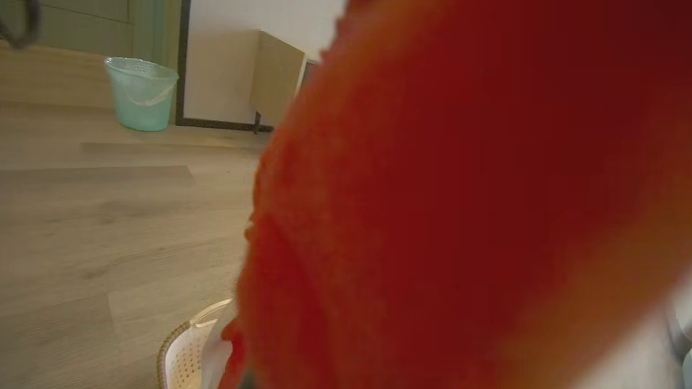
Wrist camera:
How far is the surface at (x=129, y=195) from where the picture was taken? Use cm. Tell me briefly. From the lens, the surface at (x=129, y=195) is about 83.8 cm away.
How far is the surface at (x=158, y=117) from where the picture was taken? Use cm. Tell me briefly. From the lens, the surface at (x=158, y=117) is about 124.7 cm away.
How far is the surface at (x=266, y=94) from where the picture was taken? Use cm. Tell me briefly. From the lens, the surface at (x=266, y=94) is about 134.4 cm away.
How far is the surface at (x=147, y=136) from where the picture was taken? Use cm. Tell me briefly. From the lens, the surface at (x=147, y=136) is about 115.0 cm away.
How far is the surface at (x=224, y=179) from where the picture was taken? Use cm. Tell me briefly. From the lens, the surface at (x=224, y=179) is about 106.7 cm away.
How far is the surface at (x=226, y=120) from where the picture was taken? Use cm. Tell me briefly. From the lens, the surface at (x=226, y=120) is about 148.9 cm away.
